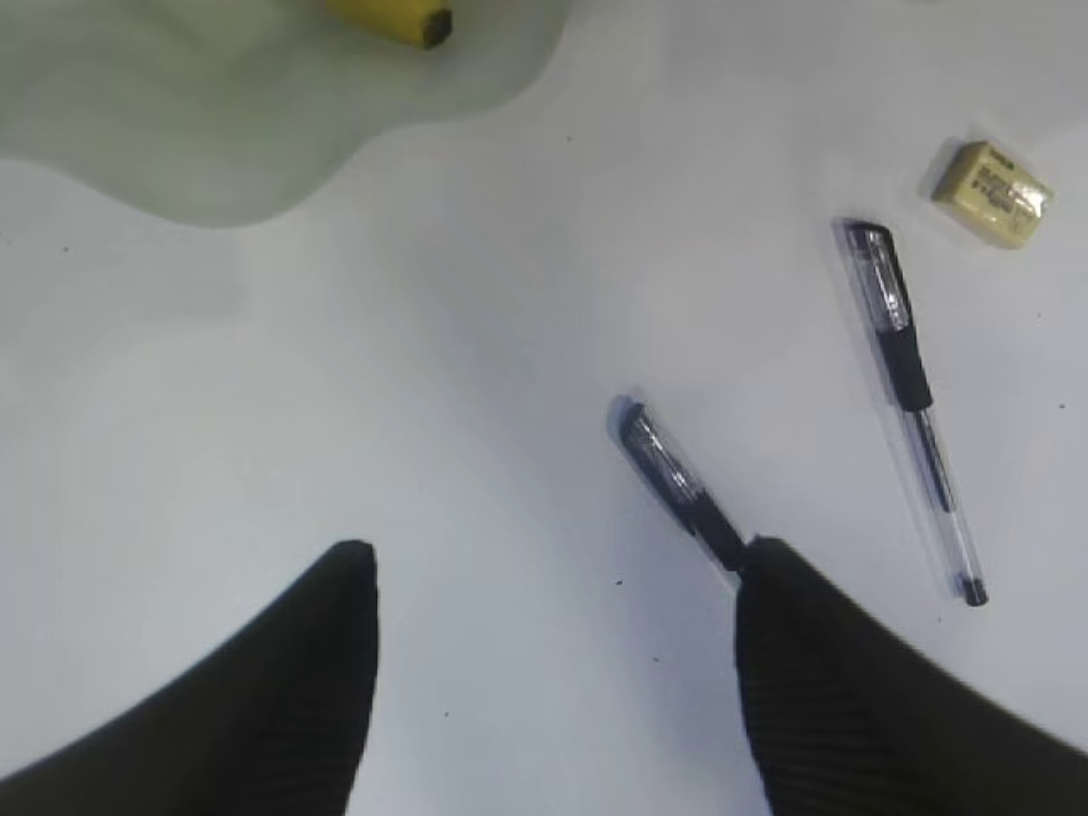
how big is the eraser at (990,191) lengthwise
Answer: 36 mm
